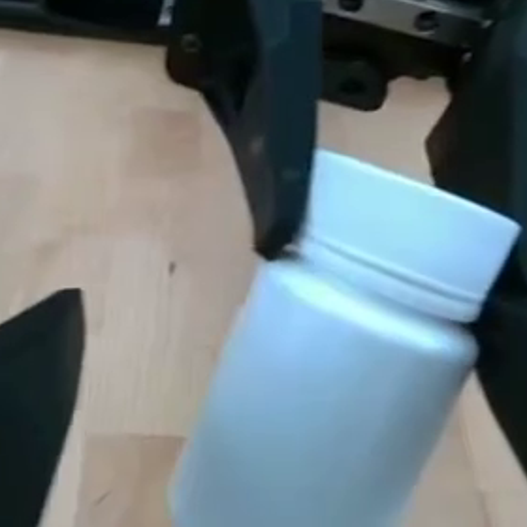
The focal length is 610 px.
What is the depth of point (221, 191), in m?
0.366
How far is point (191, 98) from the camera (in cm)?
40.9
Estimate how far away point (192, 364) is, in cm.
30.2
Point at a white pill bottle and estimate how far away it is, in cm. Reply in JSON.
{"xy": [349, 354], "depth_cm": 8.8}
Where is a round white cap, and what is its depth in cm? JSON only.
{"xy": [394, 228], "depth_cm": 8.8}
